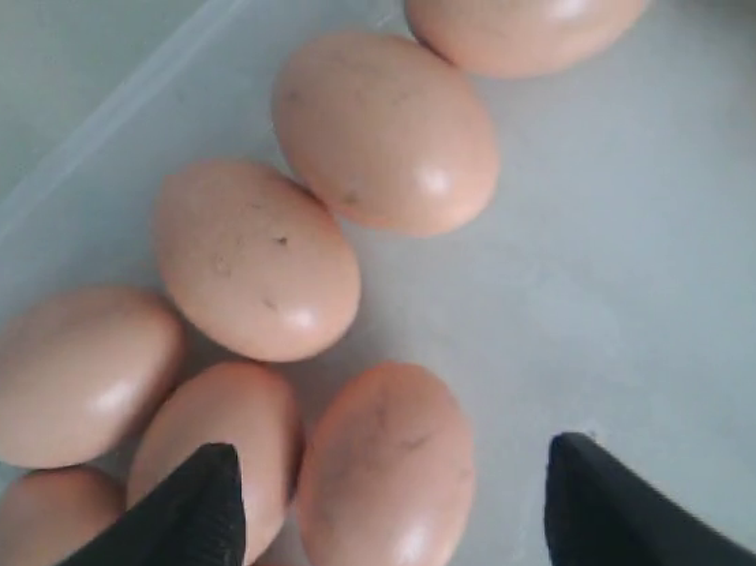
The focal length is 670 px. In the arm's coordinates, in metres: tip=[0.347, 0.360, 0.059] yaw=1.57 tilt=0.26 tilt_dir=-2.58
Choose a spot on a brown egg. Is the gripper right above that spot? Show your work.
Brown egg: pixel (384, 128)
Going straight down, the gripper lands at: (411, 422)
Offset right in the image ≈ -0.009 m
Offset up in the image ≈ 0.067 m
Image right, in the arm's axes = (cos(yaw), sin(yaw)) = (cos(1.57), sin(1.57)) = (0.001, 1.000)
Image up, in the arm's axes = (-sin(yaw), cos(yaw)) = (-1.000, 0.001)
Move = offset right · image right + offset up · image up = -0.009 · (0.001, 1.000) + 0.067 · (-1.000, 0.001) = (-0.067, -0.009) m
Target = tip + move = (0.347, 0.360) + (-0.067, -0.009) = (0.280, 0.351) m
Length of the move = √((-0.067)² + (-0.009)²) = 0.068 m
Lined up (within 0.02 m)? 0.068 ≥ 0.02, so no
